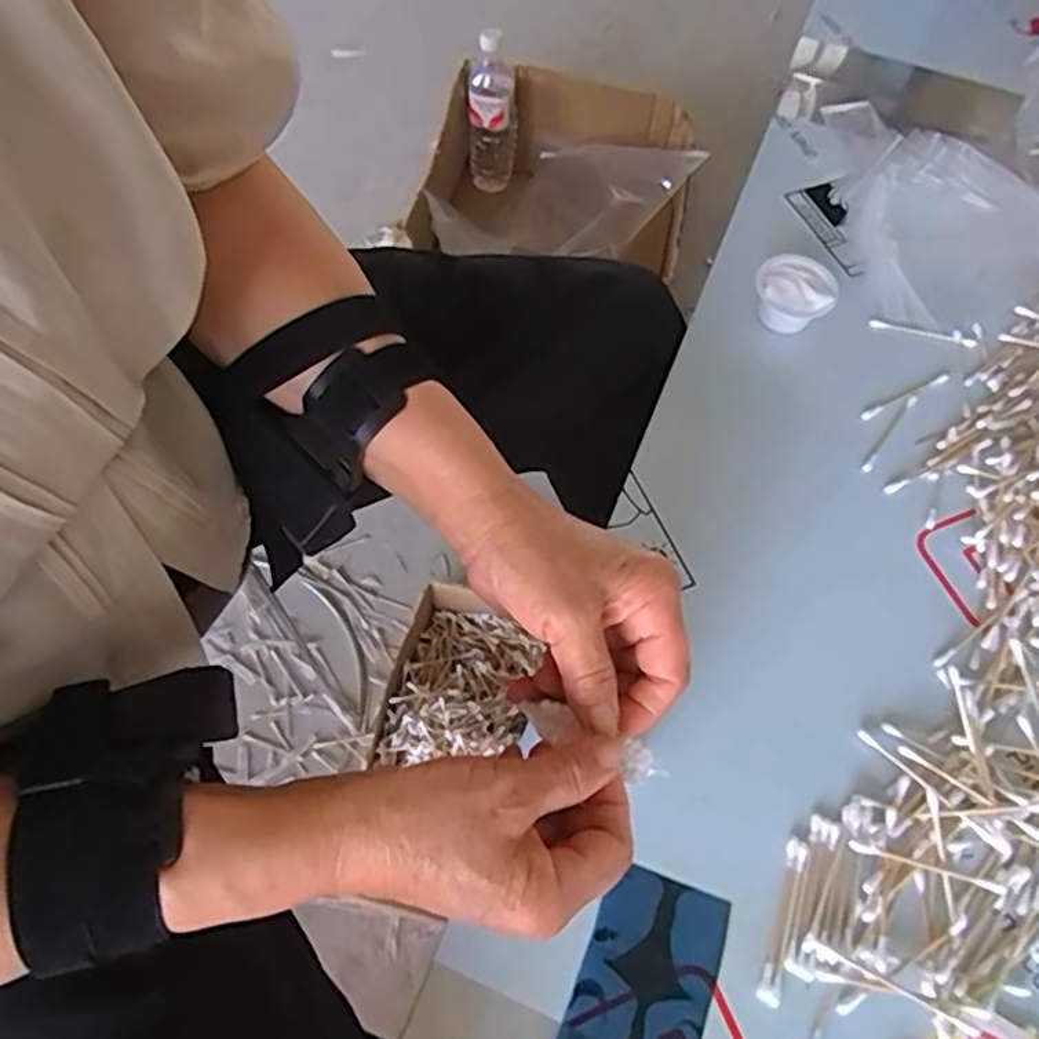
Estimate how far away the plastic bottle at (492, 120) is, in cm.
117.2
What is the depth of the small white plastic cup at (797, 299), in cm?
53.8
